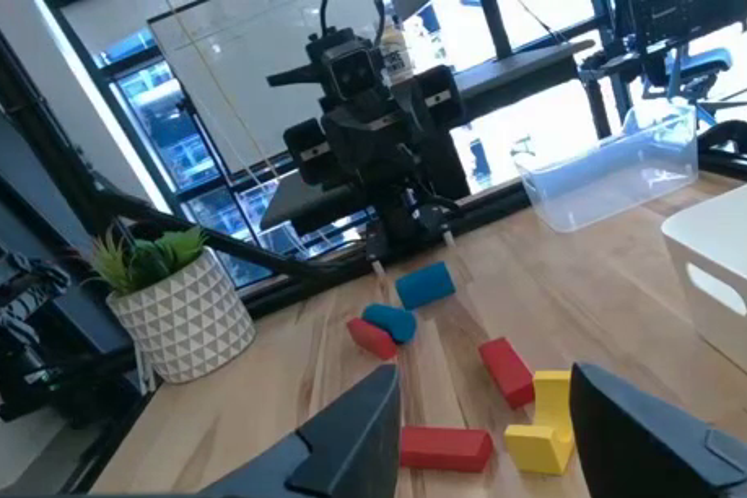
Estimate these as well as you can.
Hey, is the red block at pixel 436,448 within 6 in of your fingertips right now? Write 1 for yes and 0 for no.
Answer: 0
How far do I need to slide sideways to line up with the blue block at pixel 386,316?
Answer: The left-right offset of the blue block at pixel 386,316 with respect to the end effector is 2.6 in to the left.
Would the blue block at pixel 386,316 remain out ahead of the end effector after it moves 32 in forward? Write 1 for yes and 0 for no.
Answer: 0
